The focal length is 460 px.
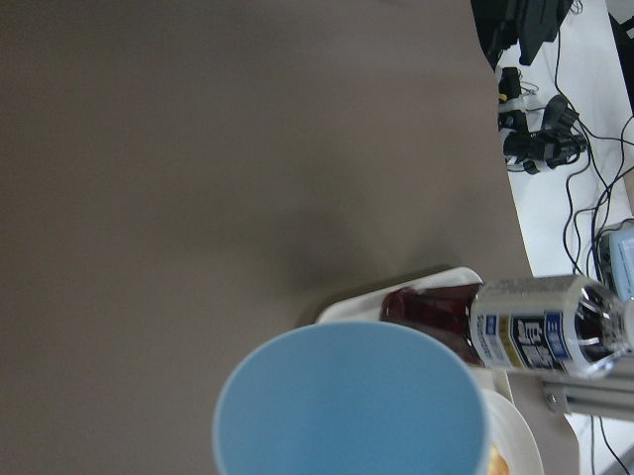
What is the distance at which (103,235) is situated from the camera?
0.29m

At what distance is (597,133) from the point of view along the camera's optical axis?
0.92 m

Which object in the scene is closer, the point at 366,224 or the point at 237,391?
the point at 237,391

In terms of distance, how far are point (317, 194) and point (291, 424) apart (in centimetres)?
24.3

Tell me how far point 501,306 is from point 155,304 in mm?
231

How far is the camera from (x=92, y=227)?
288mm

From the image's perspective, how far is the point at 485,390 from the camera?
18.24 inches

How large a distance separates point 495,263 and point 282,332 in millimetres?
286

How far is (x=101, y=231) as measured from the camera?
291 millimetres

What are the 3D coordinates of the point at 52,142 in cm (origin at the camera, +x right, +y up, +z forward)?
(-16.1, 5.9, 27.9)

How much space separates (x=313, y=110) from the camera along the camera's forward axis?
39.4cm

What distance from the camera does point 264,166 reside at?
1.187ft

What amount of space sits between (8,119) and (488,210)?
456mm

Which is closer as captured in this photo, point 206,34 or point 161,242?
point 161,242

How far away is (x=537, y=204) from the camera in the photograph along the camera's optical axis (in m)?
0.79

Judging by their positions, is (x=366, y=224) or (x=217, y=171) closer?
(x=217, y=171)

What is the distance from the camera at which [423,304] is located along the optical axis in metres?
0.36

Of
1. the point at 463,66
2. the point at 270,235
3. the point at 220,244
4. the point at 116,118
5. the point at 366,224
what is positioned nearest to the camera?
the point at 116,118

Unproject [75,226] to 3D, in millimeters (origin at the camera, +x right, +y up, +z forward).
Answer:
(-148, 9, 282)

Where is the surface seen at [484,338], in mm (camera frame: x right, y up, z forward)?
(115, -68, 316)

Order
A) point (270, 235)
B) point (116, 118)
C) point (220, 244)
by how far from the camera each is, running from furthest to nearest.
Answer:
1. point (270, 235)
2. point (220, 244)
3. point (116, 118)

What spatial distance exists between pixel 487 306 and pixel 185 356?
0.21 m

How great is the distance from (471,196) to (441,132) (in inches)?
3.13
